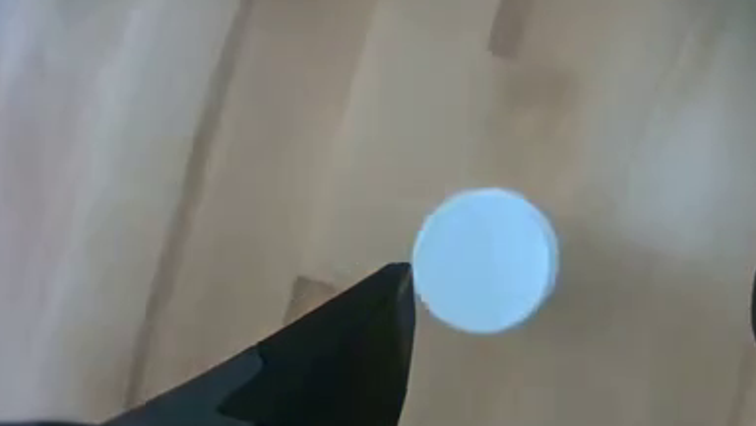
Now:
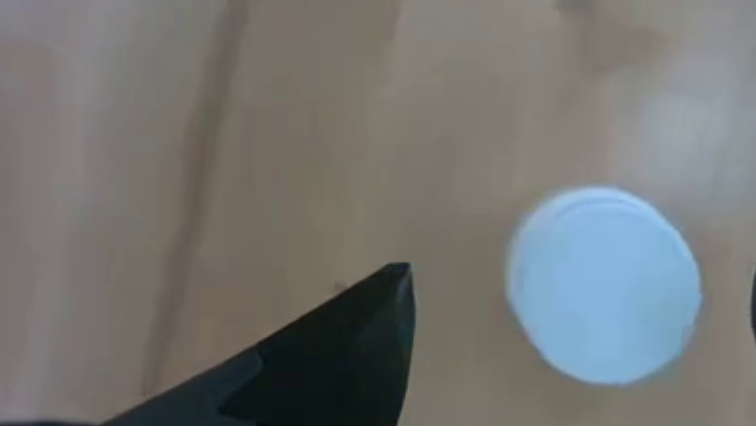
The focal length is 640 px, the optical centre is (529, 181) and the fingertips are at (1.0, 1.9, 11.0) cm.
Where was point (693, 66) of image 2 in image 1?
[599, 101]
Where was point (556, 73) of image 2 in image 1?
[485, 106]
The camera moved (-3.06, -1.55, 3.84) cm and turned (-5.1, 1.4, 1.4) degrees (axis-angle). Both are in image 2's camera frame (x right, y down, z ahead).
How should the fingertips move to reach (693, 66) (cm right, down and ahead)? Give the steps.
In image 1: (599, 101)
Lens distortion: small
Corrected for the turn = (599, 101) rotated by (5.1, -1.4, -1.4) degrees = (581, 41)
Parallax in x = 581 - 693 = -112 px
Pixels from centre = 581 - 529 = 52 px
Depth = (focal length × move right - pixels from centre × move ahead) / parallax = (640 × (-3.06) - 52 × 3.84) / (-112) = (-1958.4 - 199.68) / (-112) = -2158.08 / (-112) = 19.3 cm
Right of the camera = (x - centre x) × depth / focal length = (693 - 529) × 19.3 / 640 = 4.9 cm
Down from the camera = (y - centre y) × depth / focal length = (66 - 181) × 19.3 / 640 = -3.5 cm
Offset = (right, down, depth) - fingertips = (4.9, -3.5, 19.3) - (1.0, 1.9, 11.0) = (3.9, -5.4, 8.3) cm
Between the fingers? no
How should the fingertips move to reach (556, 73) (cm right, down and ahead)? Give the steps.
In image 1: (485, 106)
Lens distortion: small
Corrected for the turn = (485, 106) rotated by (5.1, -1.4, -1.4) degrees = (466, 49)
Parallax in x = 466 - 556 = -90 px
Pixels from centre = 466 - 529 = -63 px
Depth = (focal length × move right - pixels from centre × move ahead) / parallax = (640 × (-3.06) - (-63) × 3.84) / (-90) = (-1958.4 - (-241.92)) / (-90) = -1716.48 / (-90) = 19.1 cm
Right of the camera = (x - centre x) × depth / focal length = (556 - 529) × 19.1 / 640 = 0.8 cm
Down from the camera = (y - centre y) × depth / focal length = (73 - 181) × 19.1 / 640 = -3.2 cm
Offset = (right, down, depth) - fingertips = (0.8, -3.2, 19.1) - (1.0, 1.9, 11.0) = (-0.2, -5.1, 8.1) cm
Between the fingers? no
